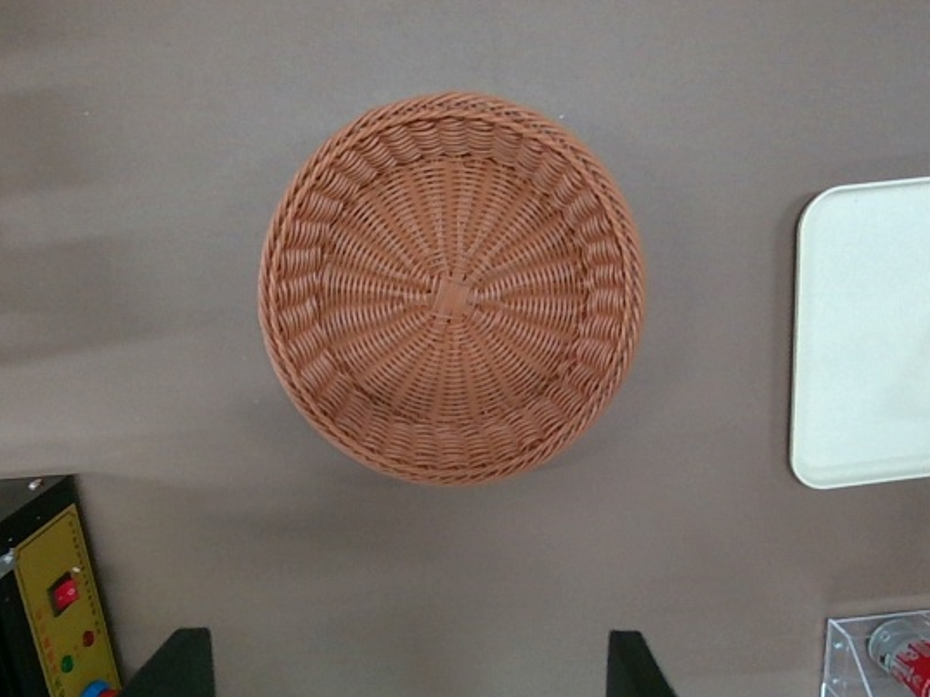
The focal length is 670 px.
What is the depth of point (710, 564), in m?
0.643
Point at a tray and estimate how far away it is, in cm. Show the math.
Location: (894, 255)
Edge pixels: (903, 181), (903, 479)
Apparent size = 479 − 181 = 298 px
Physical size ≈ 26.7 cm
Distance from the camera = focal length × physical size ÷ apparent size = 670 × 26.7 ÷ 298 = 60.0 cm
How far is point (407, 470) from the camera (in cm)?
54.9
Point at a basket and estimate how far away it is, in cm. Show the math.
Location: (454, 273)
Edge pixels: (452, 94), (452, 482)
Apparent size = 482 − 94 = 388 px
Physical size ≈ 29.1 cm
Distance from the camera = focal length × physical size ÷ apparent size = 670 × 29.1 ÷ 388 = 50.2 cm
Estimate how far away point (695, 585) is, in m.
0.648
